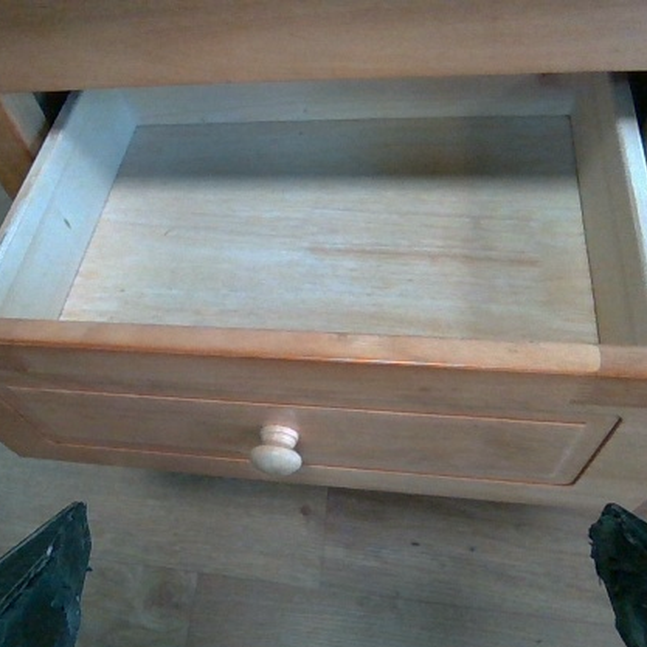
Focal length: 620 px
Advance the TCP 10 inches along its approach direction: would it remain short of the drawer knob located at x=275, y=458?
No

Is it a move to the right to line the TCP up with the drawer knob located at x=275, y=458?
No

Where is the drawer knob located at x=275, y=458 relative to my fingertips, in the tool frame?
Left: 0.4 inches; down: 4.3 inches; forward: 6.2 inches

